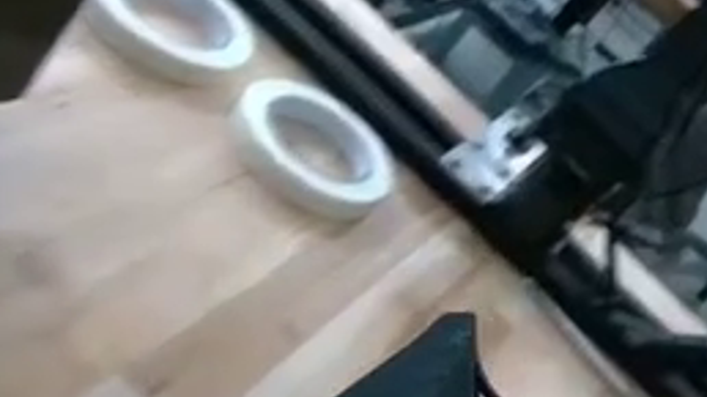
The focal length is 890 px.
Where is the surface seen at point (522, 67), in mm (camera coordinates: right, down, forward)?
(572, -449, 2987)

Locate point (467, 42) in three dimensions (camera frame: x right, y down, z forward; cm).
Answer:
(37.6, -51.3, 291.6)

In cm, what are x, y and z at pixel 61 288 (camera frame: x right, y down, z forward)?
(-12.8, 4.1, 44.5)

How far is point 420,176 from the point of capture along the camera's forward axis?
2.287 ft

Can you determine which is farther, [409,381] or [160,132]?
[160,132]

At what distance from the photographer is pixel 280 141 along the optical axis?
0.622 meters

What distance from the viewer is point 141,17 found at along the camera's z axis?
2.087ft

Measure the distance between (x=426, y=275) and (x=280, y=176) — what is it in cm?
11.7

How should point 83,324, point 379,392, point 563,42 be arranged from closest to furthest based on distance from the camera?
1. point 379,392
2. point 83,324
3. point 563,42

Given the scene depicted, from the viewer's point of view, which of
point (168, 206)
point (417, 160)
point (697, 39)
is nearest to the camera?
point (168, 206)

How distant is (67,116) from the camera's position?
0.529 meters

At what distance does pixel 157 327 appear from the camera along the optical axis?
45.7 centimetres

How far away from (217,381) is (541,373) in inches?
9.61

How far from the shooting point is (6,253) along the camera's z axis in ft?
1.452

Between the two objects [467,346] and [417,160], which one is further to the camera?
[417,160]

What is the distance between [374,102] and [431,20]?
210.7cm

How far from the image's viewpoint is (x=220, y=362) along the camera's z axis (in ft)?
1.514

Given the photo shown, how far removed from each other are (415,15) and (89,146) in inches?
88.46

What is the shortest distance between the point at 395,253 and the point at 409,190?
0.081 meters

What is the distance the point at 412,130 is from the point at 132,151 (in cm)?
24.7

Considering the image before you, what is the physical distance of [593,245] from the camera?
28.13 inches

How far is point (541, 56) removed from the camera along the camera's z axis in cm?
300.1

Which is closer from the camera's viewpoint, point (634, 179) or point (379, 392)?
point (379, 392)
